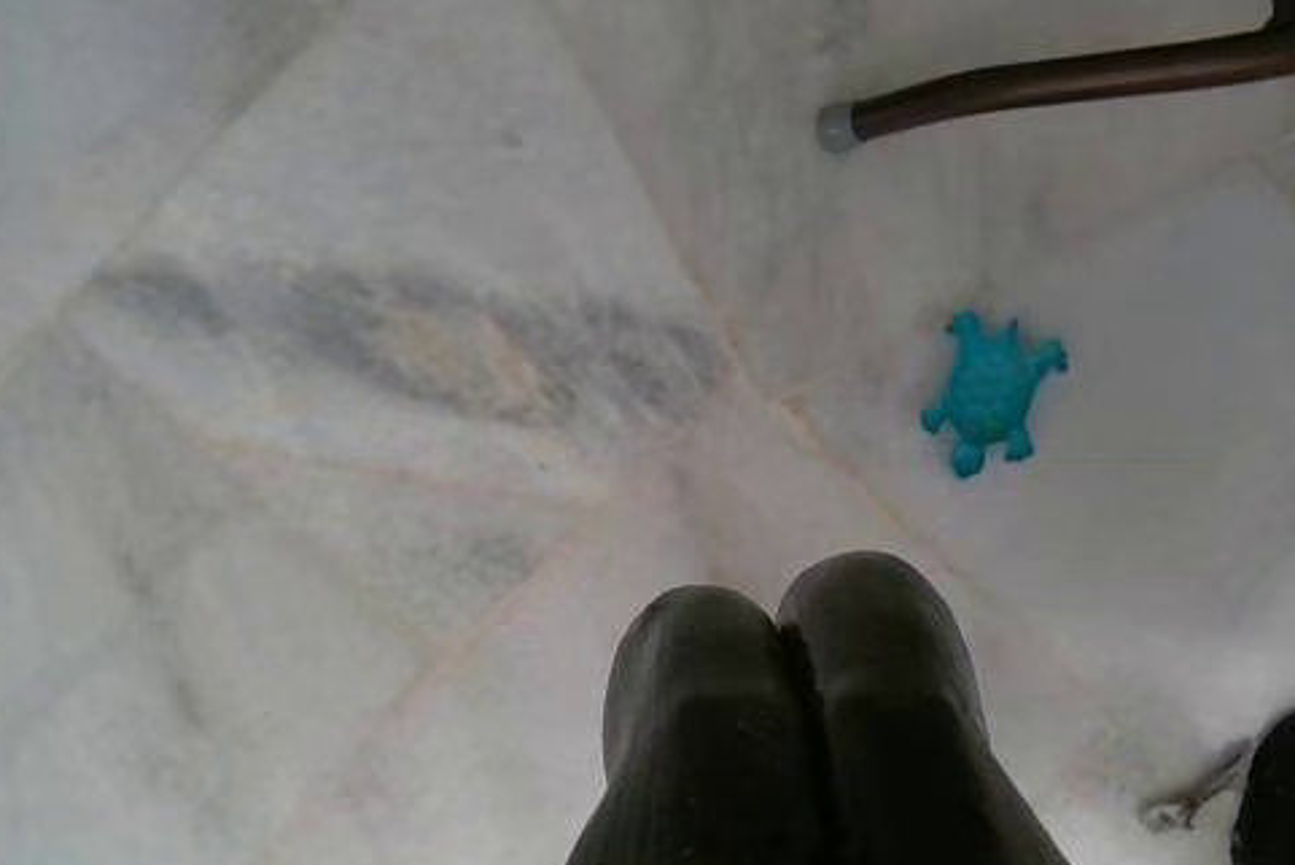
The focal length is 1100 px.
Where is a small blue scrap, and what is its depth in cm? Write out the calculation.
Pixel: (997, 373)
Endpoints: (970, 475), (1015, 323)
Span in the image = sqrt((1015 - 970)**2 + (475 - 323)**2) = 159 px
Actual span ~ 9.0 cm
Distance from the camera = focal length * actual span / span in the image = 1100 * 9.0 / 159 = 62.3 cm
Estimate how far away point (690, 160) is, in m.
0.643
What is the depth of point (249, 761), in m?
0.661
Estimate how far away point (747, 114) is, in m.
0.641
